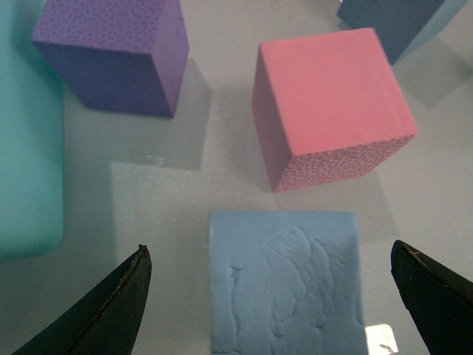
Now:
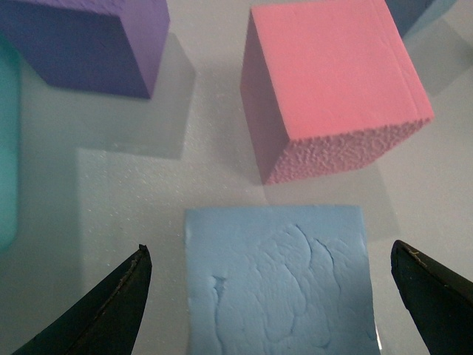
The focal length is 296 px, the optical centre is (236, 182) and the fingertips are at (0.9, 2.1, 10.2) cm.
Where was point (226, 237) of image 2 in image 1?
[241, 235]
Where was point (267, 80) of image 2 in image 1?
[273, 105]
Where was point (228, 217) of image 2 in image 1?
[242, 219]
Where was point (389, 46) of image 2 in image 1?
[379, 73]
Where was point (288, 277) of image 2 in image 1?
[291, 269]
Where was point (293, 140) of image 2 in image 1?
[296, 155]
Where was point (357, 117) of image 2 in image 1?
[350, 135]
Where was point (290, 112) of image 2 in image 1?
[293, 132]
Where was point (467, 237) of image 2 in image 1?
[460, 238]
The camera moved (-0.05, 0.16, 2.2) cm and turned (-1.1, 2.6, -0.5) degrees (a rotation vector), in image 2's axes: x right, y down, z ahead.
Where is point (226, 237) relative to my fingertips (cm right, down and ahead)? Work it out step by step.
In image 1: (241, 235)
Lens distortion: small
Without the rotation = (241, 235) rotated by (1.1, -2.6, 0.5) degrees = (227, 229)
Shift in y = 229 − 237 = -8 px, too small to triangulate
Estimated depth ≈ 9.2 cm
Right of the camera = (x − centre x) × depth / focal length = (226 − 236) × 9.2 / 296 = -0.3 cm
Down from the camera = (y − centre y) × depth / focal length = (237 − 182) × 9.2 / 296 = 1.7 cm
Offset = (right, down, depth) − fingertips = (-0.3, 1.7, 9.2) − (0.9, 2.1, 10.2) = (-1.2, -0.4, -1.0) cm
Would the fingertips close on that exact spot? yes
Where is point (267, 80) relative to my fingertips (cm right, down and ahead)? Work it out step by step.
In image 1: (273, 105)
Lens distortion: small
Without the rotation = (273, 105) rotated by (1.1, -2.6, 0.5) degrees = (260, 100)
Shift in y = 100 − 80 = 20 px
Pixels from centre = 100 − 182 = -82 px
Depth = (focal length × move down − pixels from centre × move ahead) / shift = (296 × 0.16 − (-82) × 2.2) / 20 = (47.36 − (-180.4)) / 20 = 227.76 / 20 = 11.4 cm
Right of the camera = (x − centre x) × depth / focal length = (267 − 236) × 11.4 / 296 = 1.2 cm
Down from the camera = (y − centre y) × depth / focal length = (80 − 182) × 11.4 / 296 = -3.9 cm
Offset = (right, down, depth) − fingertips = (1.2, -3.9, 11.4) − (0.9, 2.1, 10.2) = (0.3, -6.0, 1.2) cm
Would the fingertips close on that exact spot? no
